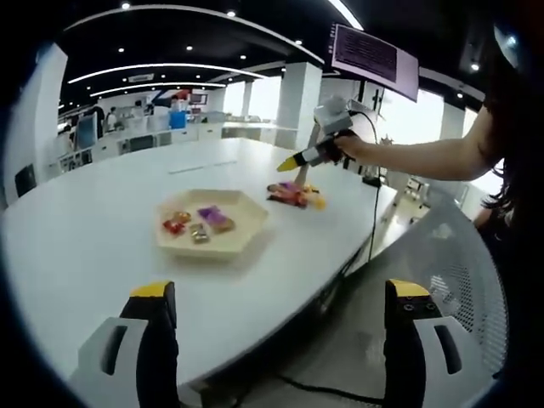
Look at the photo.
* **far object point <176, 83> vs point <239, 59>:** point <176, 83>
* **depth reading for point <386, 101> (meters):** 3.29
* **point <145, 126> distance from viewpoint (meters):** 1.66
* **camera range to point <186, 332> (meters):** 0.14
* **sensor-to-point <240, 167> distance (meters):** 0.65
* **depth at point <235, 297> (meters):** 0.20
